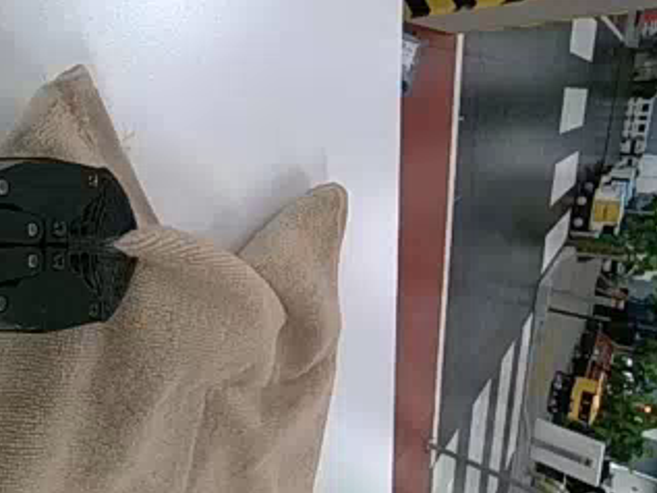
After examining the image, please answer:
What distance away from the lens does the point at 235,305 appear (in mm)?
268

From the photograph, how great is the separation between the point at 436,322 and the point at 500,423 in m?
3.087

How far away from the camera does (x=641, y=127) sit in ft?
32.922

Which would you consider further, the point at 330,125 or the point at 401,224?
the point at 401,224

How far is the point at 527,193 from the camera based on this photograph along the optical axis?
492.1 cm

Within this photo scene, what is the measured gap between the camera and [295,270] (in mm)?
315

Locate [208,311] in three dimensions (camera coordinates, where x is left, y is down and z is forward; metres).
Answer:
(0.071, 0.039, 0.260)

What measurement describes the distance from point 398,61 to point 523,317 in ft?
19.140

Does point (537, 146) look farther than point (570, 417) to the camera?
No

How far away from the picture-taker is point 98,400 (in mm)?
228

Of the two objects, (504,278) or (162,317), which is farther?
(504,278)

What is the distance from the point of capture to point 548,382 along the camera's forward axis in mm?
7474

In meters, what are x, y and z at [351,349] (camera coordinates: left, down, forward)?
(-0.022, 0.103, 0.455)

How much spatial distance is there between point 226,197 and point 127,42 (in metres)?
0.106

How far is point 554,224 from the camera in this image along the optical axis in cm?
669.6

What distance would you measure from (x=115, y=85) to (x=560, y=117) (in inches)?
257.05

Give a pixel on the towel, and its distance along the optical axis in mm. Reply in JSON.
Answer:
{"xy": [191, 309], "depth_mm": 254}

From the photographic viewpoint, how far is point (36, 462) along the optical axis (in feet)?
0.661
